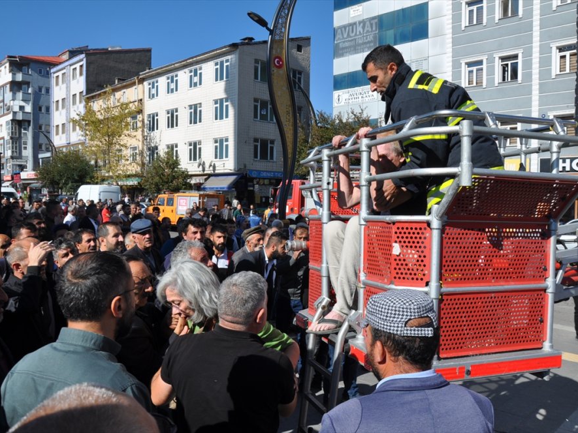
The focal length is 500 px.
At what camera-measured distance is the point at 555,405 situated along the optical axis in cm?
533

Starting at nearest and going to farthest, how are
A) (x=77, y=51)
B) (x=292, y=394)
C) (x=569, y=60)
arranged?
(x=292, y=394) < (x=569, y=60) < (x=77, y=51)

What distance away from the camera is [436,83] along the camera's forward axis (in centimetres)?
326

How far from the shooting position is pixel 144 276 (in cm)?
376

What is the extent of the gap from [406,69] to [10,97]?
267 feet

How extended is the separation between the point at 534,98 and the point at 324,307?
22538 millimetres

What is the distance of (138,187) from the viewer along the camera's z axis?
42974mm

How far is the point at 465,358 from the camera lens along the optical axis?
9.76 feet

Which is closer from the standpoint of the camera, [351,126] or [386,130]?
[386,130]

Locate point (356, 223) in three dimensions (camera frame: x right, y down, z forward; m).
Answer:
(0.50, 0.05, 3.65)

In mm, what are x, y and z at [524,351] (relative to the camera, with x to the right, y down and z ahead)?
(1518, 870, 3169)

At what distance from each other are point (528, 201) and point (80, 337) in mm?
2625

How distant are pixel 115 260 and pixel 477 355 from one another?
86.1 inches

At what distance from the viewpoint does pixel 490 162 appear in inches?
124

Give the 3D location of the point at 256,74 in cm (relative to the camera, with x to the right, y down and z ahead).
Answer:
(-227, -1011, 3545)

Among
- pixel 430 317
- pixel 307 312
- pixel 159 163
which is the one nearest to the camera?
pixel 430 317

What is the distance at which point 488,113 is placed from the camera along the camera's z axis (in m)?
2.84

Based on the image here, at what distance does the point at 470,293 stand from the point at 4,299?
281 cm

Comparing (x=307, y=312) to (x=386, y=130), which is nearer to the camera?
(x=386, y=130)

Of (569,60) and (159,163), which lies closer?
(569,60)

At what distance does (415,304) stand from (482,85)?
25020mm

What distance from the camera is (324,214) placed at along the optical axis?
3.92 metres

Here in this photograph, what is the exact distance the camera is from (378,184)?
3.34 metres
